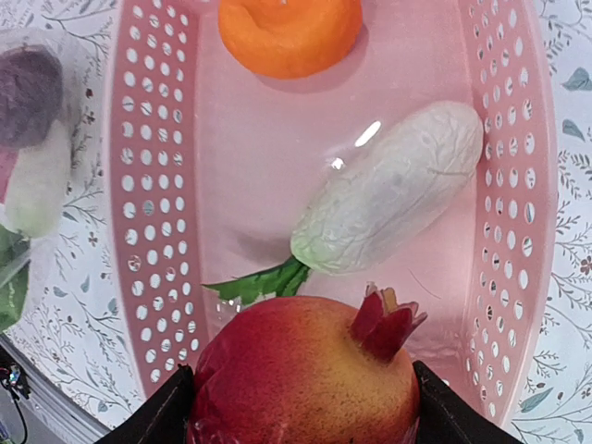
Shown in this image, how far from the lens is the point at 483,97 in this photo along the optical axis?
15.2 centimetres

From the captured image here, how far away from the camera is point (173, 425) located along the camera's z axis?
0.063m

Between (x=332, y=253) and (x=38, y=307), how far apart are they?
0.395m

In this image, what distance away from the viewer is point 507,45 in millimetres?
110

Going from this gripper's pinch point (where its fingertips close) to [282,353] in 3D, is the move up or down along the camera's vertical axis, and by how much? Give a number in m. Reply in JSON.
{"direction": "up", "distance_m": 0.021}

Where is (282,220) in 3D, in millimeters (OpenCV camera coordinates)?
(-10, 0, 207)

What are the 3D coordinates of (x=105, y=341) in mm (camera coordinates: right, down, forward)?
(-201, 127, 272)

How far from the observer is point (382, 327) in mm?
71

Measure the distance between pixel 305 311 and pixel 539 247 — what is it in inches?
3.91

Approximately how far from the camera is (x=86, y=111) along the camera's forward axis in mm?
243

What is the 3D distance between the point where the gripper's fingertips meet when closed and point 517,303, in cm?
10.4

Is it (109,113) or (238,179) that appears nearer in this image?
(109,113)

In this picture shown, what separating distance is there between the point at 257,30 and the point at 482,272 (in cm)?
18.6

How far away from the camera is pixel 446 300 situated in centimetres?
18.8

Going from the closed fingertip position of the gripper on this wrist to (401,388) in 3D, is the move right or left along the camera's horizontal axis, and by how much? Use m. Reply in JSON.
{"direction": "right", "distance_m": 0.025}

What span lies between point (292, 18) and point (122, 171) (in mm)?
119

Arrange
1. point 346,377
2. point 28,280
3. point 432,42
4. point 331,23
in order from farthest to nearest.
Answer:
1. point 28,280
2. point 432,42
3. point 331,23
4. point 346,377

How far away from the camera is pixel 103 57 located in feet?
0.762

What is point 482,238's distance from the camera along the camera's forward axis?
0.165 meters

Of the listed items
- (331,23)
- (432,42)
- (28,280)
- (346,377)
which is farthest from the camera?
(28,280)

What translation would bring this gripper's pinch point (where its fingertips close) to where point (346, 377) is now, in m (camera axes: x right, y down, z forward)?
(0.010, -0.016, -0.028)

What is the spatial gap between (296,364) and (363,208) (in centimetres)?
9.4

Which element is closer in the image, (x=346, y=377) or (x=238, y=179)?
(x=346, y=377)

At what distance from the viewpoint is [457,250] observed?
18.3 centimetres

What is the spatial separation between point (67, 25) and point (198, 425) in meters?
0.399

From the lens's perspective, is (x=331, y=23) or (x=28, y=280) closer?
(x=331, y=23)

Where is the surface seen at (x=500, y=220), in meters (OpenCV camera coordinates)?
(0.105, 0.000, 0.140)
